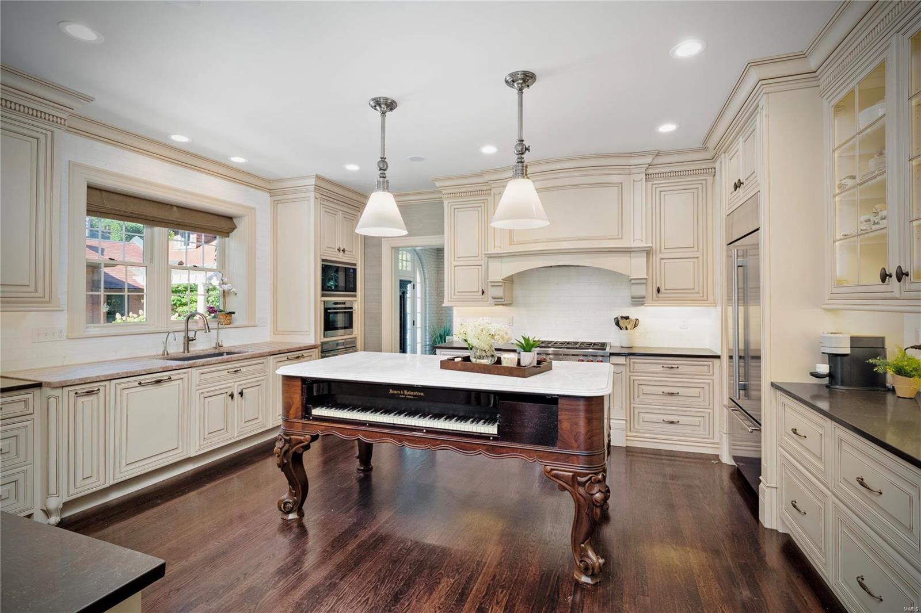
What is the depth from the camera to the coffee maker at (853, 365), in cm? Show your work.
Opposite edges: (810, 374), (884, 374)
Real size parallel to the image plane ≈ 43.5 cm
Size in pixels = 884 − 810 = 74 px
Focal length ≈ 410 px
Distance = focal length × real size ÷ size in pixels = 410 × 43.5 ÷ 74 = 241.0 cm
